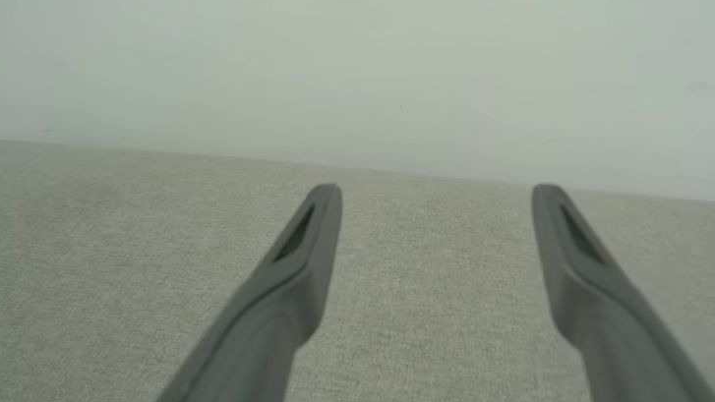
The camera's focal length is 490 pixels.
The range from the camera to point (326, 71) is 61.9 centimetres.
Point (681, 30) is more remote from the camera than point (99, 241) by 8.4 centimetres.
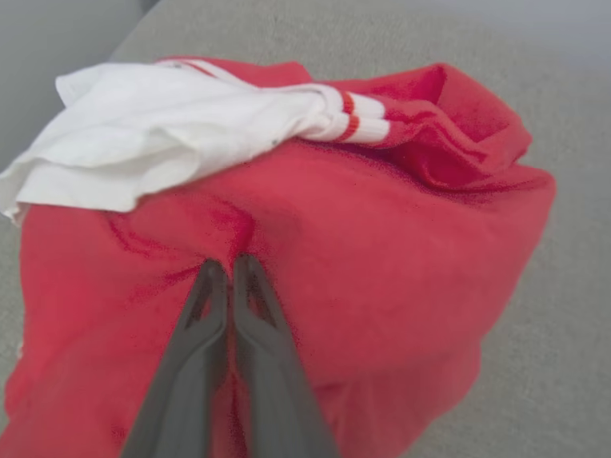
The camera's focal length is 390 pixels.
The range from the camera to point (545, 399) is 19.0 centimetres.
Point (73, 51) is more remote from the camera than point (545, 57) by 12.8 centimetres.
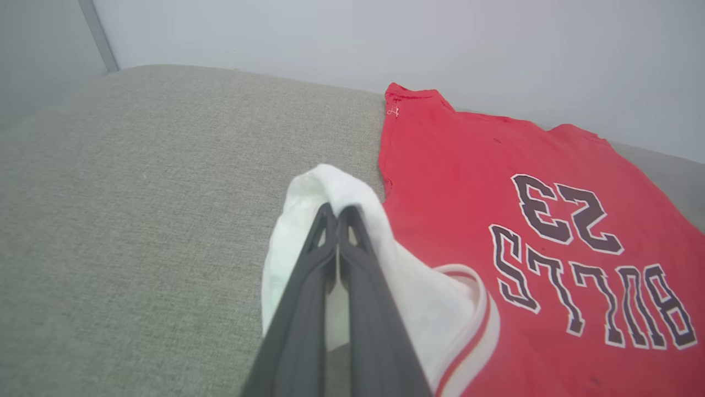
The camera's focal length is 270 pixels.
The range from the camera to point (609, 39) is 46.6 centimetres.
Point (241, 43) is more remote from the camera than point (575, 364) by 37.5 centimetres.
